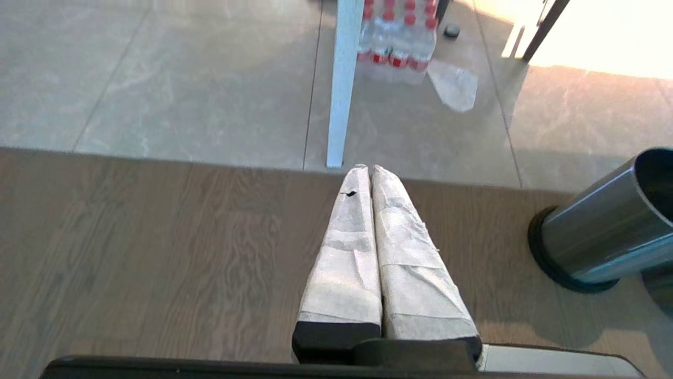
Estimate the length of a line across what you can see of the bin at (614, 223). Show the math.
True span ≈ 19.0 cm
Edges: (592, 185), (641, 269)
Span in the image = √((641 - 592)² + (269 - 185)²) = 97 px
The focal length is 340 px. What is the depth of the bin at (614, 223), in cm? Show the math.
Depth = focal length × true span / span in the image = 340 × 19.0 / 97 = 66.6 cm
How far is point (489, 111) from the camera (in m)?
1.08
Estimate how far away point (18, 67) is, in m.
1.02
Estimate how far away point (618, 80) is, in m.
1.20
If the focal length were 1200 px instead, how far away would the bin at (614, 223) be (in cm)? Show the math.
Depth = focal length × true span / span in the image = 1200 × 19.0 / 97 = 235.1 cm
